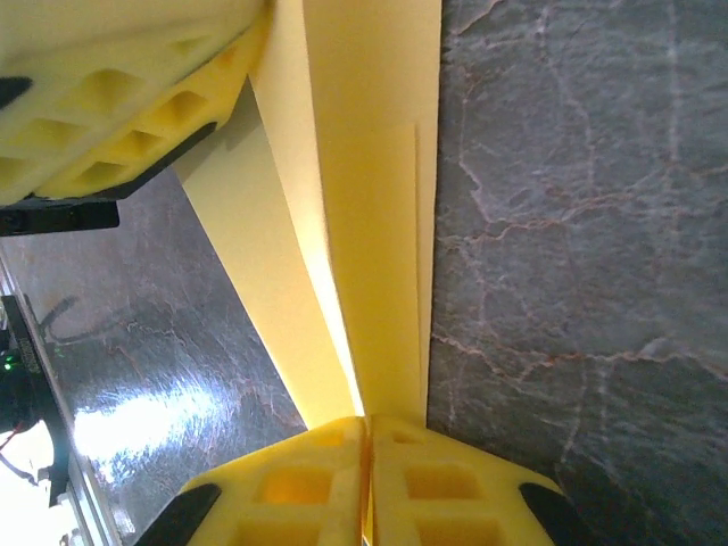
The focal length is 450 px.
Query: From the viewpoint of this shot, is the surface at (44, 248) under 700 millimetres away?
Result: yes
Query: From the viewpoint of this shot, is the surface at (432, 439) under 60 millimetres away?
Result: no
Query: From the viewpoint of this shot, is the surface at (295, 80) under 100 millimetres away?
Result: yes
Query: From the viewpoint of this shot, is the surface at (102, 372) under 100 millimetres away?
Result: no
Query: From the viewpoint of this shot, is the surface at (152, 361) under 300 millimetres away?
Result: yes
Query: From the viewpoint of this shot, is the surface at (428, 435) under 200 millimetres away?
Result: yes
